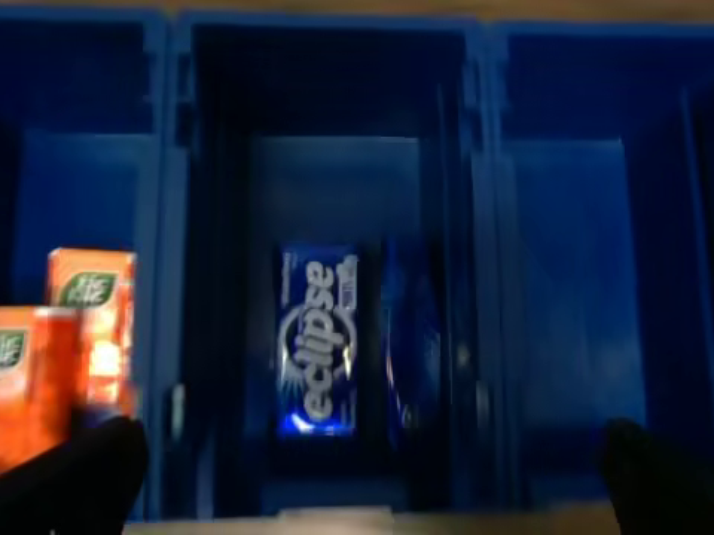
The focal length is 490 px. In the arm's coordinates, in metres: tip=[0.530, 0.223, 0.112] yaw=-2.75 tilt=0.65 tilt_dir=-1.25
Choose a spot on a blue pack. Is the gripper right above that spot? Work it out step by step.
Blue pack: pixel (317, 342)
Where the gripper would land: (367, 385)
Offset right in the picture ≈ -0.020 m
Offset up in the picture ≈ 0.017 m
Picture right, in the arm's axes = (cos(yaw), sin(yaw)) = (cos(-2.75), sin(-2.75)) = (-0.924, -0.382)
Picture up, in the arm's axes = (-sin(yaw), cos(yaw)) = (0.382, -0.924)
Move = offset right × picture right + offset up × picture up = -0.020 × (-0.924, -0.382) + 0.017 × (0.382, -0.924) = (0.025, -0.008) m
New position = tip + move = (0.530, 0.223) + (0.025, -0.008) = (0.555, 0.215) m
Length of the move = √(0.025² + (-0.008)²) = 0.026 m
Lined up (within 0.02 m)? 0.026 ≥ 0.02, so no
